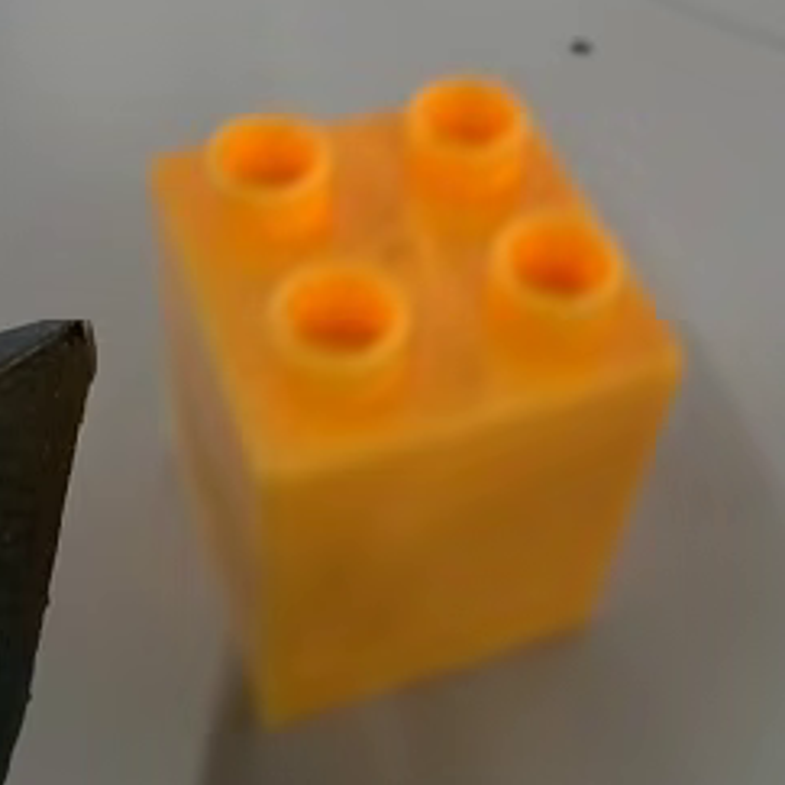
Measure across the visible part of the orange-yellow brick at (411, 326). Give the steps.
Real size ~ 5.1 cm
Edges: (355, 117), (499, 654)
Size in pixels = sqrt((499 - 355)**2 + (654 - 117)**2) = 556 px
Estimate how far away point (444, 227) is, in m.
0.106
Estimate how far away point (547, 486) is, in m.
0.103
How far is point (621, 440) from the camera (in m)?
0.102
